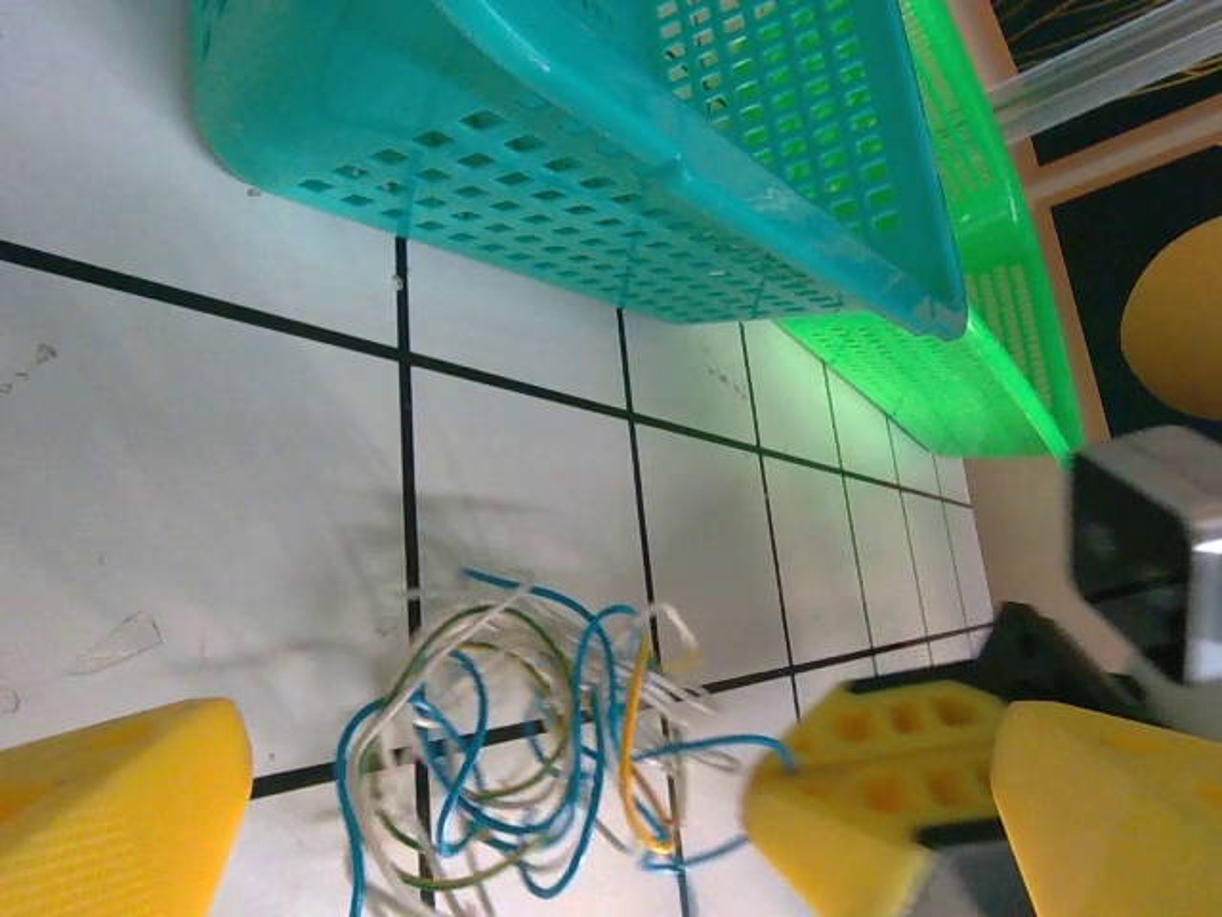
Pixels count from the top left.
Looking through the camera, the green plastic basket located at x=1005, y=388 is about 40.0 cm away.
